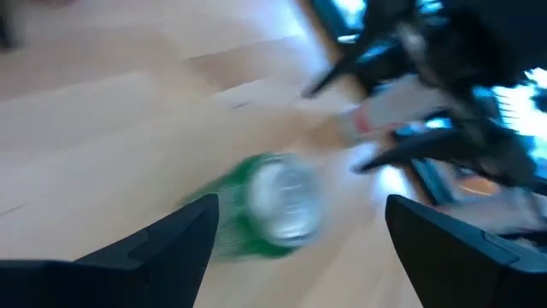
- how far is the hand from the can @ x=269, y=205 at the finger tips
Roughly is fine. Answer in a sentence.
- The can @ x=269, y=205 lies roughly 2 inches from the fingertips.
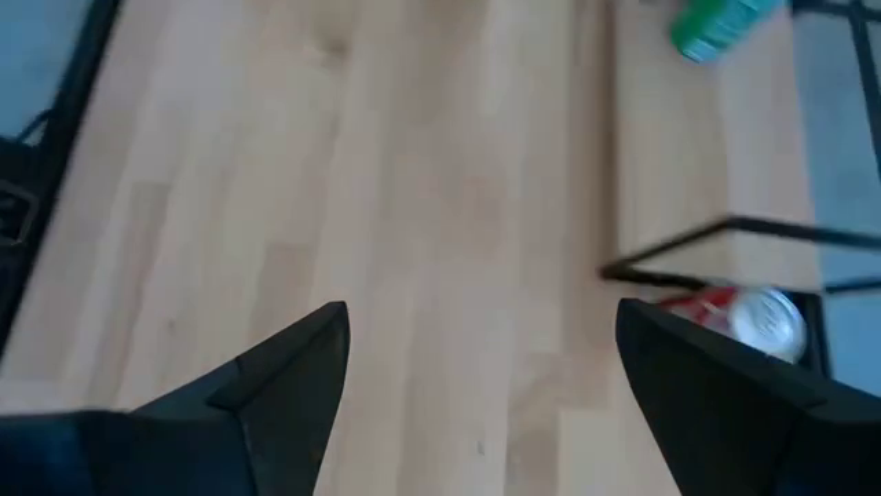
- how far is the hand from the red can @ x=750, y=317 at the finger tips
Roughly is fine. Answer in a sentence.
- The red can @ x=750, y=317 lies roughly 12 inches from the fingertips.
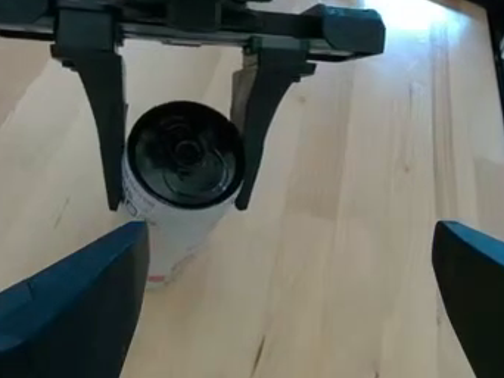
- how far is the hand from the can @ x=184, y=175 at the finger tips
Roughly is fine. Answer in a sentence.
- The can @ x=184, y=175 lies roughly 4 inches from the fingertips.
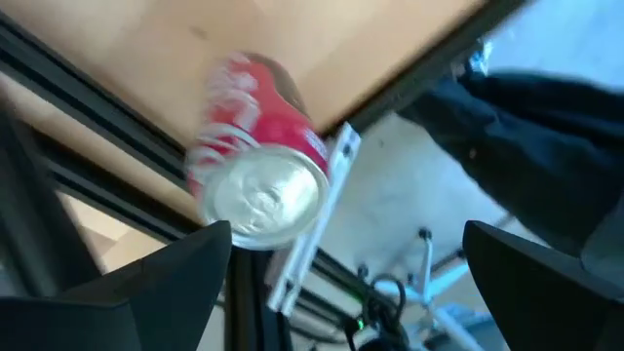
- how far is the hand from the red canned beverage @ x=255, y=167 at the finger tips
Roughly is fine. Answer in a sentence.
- The red canned beverage @ x=255, y=167 lies roughly 2 inches from the fingertips.
